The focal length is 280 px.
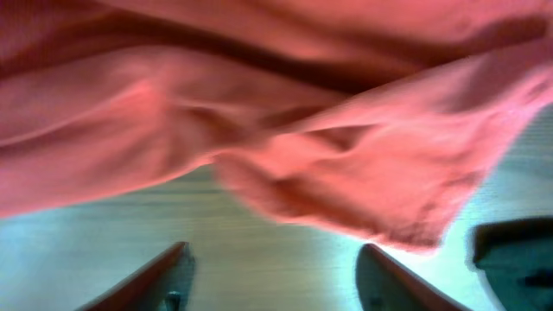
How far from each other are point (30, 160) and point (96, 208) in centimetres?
4.5

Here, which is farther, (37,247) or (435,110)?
(37,247)

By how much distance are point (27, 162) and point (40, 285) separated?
0.387 ft

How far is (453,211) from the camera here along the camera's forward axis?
0.178 m

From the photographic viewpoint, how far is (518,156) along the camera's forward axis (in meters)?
0.158

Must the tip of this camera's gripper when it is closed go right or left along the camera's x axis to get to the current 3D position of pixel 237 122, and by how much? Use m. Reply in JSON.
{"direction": "left", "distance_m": 0.019}

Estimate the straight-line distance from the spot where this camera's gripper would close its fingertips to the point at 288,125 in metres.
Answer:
0.071

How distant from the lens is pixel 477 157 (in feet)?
0.521

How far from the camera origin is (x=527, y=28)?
0.409 feet

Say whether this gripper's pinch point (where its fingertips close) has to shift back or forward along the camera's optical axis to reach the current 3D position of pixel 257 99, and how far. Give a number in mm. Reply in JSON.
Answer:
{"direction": "forward", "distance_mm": 46}

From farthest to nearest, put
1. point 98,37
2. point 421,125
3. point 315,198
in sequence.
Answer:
point 315,198 → point 421,125 → point 98,37

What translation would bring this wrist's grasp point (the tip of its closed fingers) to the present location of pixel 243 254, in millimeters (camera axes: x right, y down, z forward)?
(-21, 35, 102)

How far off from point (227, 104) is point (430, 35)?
0.329ft

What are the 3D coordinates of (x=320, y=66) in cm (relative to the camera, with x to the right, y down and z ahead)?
(2.2, -4.2, 13.3)

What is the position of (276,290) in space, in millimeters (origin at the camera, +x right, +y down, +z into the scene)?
(2, 106, 217)

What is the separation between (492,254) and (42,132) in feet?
0.931

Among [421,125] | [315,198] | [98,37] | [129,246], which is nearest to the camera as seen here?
[98,37]

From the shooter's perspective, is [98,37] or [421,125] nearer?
[98,37]

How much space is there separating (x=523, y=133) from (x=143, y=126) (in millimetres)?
205

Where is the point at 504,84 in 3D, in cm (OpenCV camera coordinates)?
(11.1, -3.4, 13.3)

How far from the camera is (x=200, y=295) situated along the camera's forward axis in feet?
0.723

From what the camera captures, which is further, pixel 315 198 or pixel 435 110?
pixel 315 198

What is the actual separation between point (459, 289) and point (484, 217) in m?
0.076

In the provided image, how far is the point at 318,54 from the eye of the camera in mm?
131

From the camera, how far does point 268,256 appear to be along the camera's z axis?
198mm

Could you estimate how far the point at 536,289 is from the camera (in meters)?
0.199

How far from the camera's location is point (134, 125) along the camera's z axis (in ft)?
0.486
